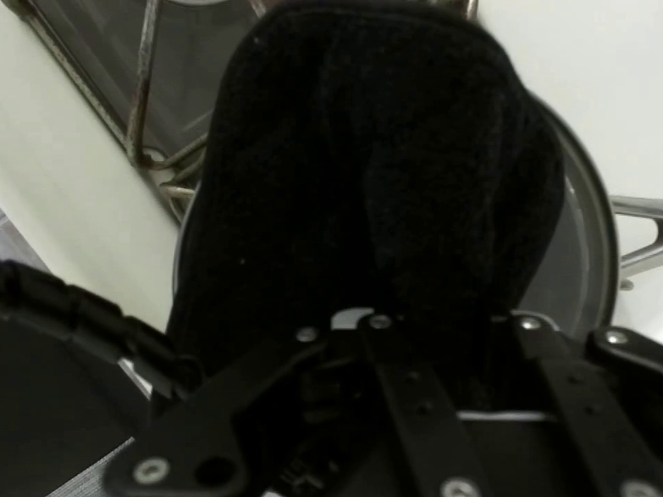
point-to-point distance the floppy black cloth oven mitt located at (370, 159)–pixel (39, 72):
236 millimetres
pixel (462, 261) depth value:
143 millimetres
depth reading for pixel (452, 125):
134 millimetres
